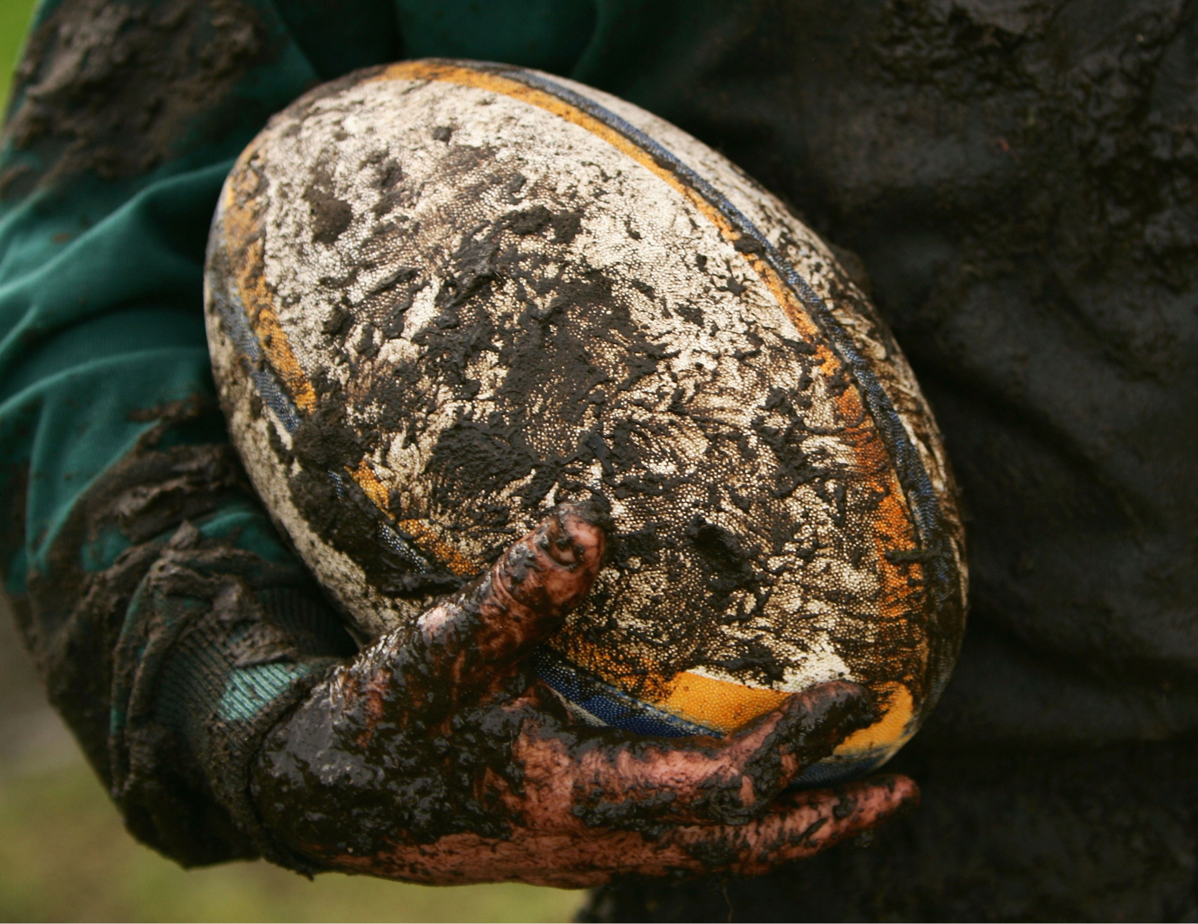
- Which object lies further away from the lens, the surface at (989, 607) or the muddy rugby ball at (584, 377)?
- the surface at (989, 607)
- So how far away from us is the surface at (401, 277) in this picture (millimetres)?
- approx. 457 millimetres
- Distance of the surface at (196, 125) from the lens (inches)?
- approx. 22.1 inches
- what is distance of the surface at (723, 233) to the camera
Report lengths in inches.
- approx. 18.3 inches
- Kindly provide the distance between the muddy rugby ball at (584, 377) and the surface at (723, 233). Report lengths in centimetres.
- approx. 6.8 centimetres
